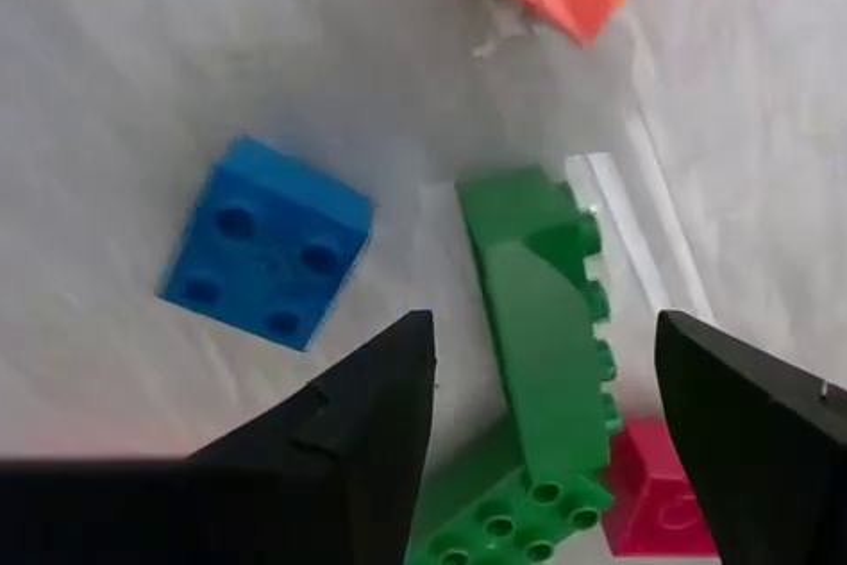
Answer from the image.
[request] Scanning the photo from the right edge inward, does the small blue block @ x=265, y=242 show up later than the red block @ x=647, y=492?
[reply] yes
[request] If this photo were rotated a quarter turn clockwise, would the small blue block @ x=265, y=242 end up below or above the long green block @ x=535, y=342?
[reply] above
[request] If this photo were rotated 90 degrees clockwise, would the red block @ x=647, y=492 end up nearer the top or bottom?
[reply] bottom
